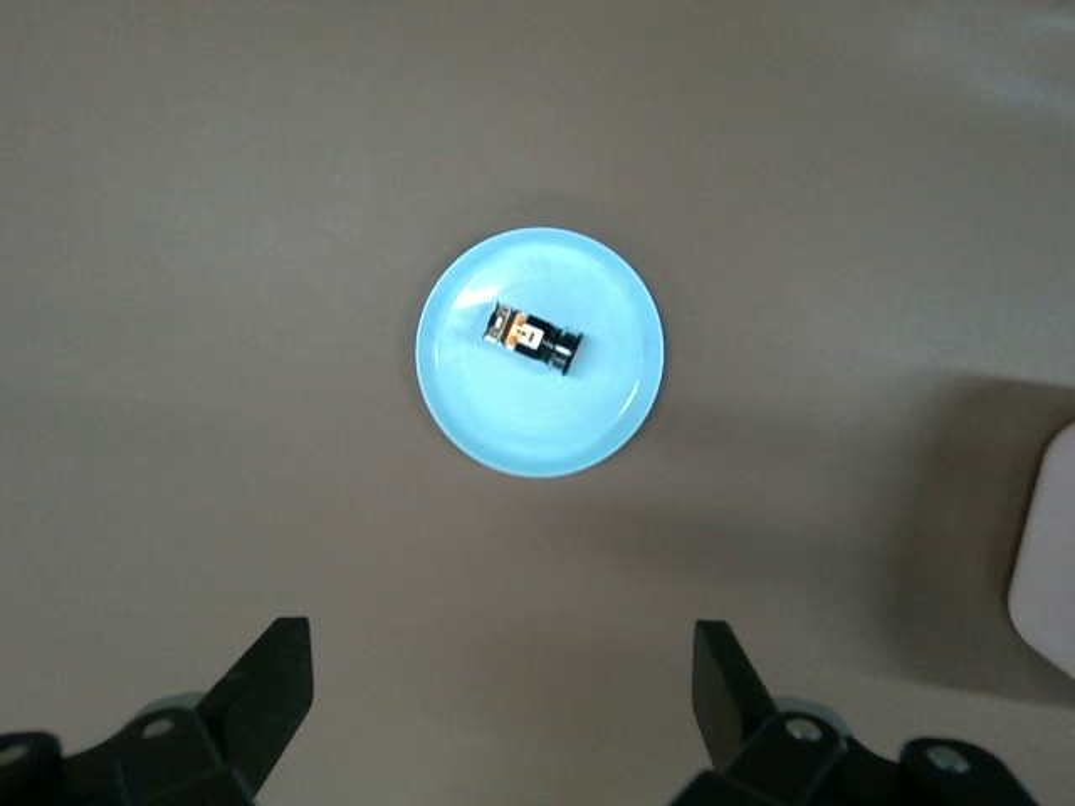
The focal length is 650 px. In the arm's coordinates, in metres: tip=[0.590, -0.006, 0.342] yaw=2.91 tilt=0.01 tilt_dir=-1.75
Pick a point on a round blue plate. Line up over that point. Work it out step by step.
Round blue plate: at (541, 423)
Spot straight below the gripper: (530, 457)
Error right in the picture ≈ 0.009 m
Error up in the picture ≈ 0.026 m
Picture right, in the arm's axes = (cos(yaw), sin(yaw)) = (cos(2.91), sin(2.91)) = (-0.973, 0.230)
Picture up, in the arm's axes = (-sin(yaw), cos(yaw)) = (-0.230, -0.973)
Move = error right × picture right + error up × picture up = 0.009 × (-0.973, 0.230) + 0.026 × (-0.230, -0.973) = (-0.015, -0.023) m
Goal = tip + move = (0.590, -0.006) + (-0.015, -0.023) = (0.575, -0.029) m
Length of the move = √((-0.015)² + (-0.023)²) = 0.027 m
Lined up already (within 0.02 m)? 0.027 ≥ 0.02, so no
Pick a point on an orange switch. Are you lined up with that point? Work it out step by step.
Orange switch: at (534, 338)
Spot straight below the gripper: (530, 457)
Error right in the picture ≈ 0.006 m
Error up in the picture ≈ 0.091 m
Picture right, in the arm's axes = (cos(yaw), sin(yaw)) = (cos(2.91), sin(2.91)) = (-0.973, 0.230)
Picture up, in the arm's axes = (-sin(yaw), cos(yaw)) = (-0.230, -0.973)
Move = error right × picture right + error up × picture up = 0.006 × (-0.973, 0.230) + 0.091 × (-0.230, -0.973) = (-0.027, -0.087) m
Goal = tip + move = (0.590, -0.006) + (-0.027, -0.087) = (0.563, -0.093) m
Length of the move = √((-0.027)² + (-0.087)²) = 0.091 m
Lined up (within 0.02 m)? 0.091 ≥ 0.02, so no
